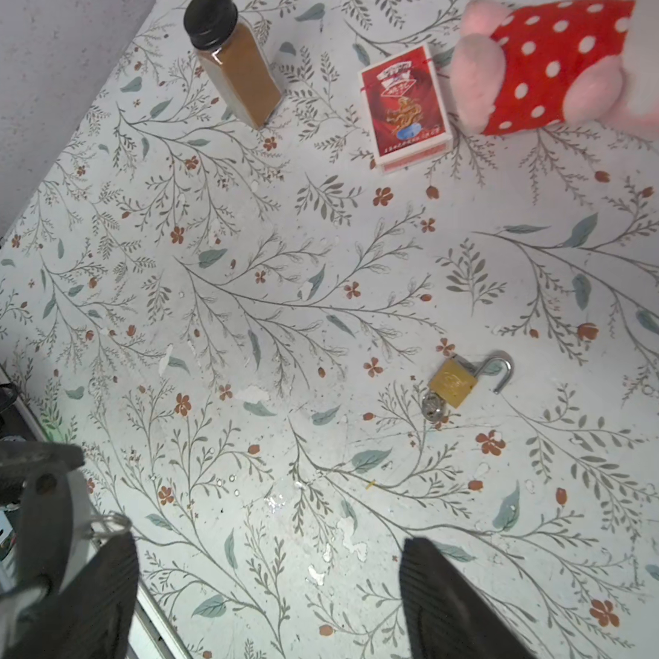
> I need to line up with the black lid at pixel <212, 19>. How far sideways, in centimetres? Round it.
left 4 centimetres
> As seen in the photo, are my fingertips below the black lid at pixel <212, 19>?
yes
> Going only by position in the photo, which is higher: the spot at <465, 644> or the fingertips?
the fingertips
